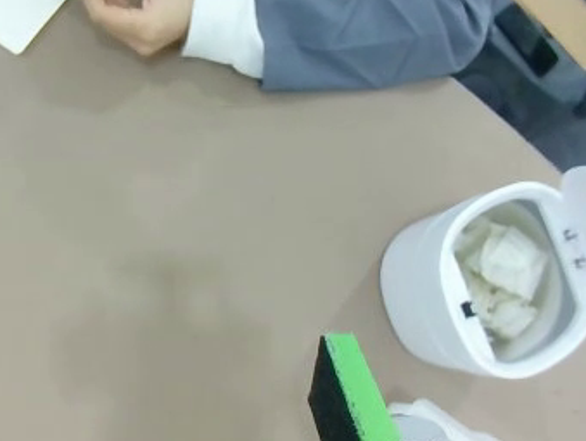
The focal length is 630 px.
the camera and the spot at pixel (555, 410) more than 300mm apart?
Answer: Yes.
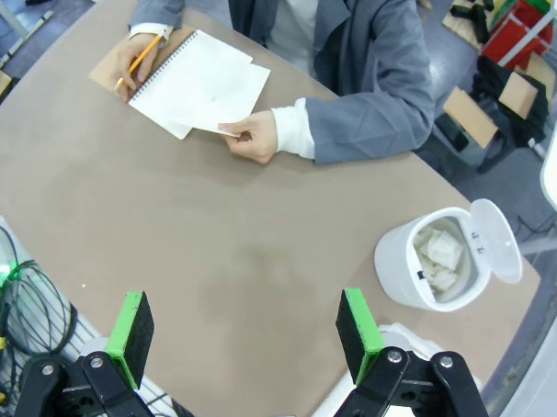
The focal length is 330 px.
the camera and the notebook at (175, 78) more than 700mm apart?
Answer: No.
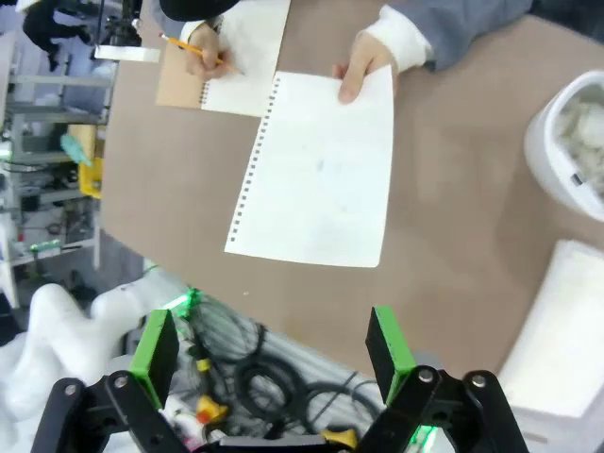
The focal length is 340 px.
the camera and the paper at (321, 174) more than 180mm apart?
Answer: Yes.
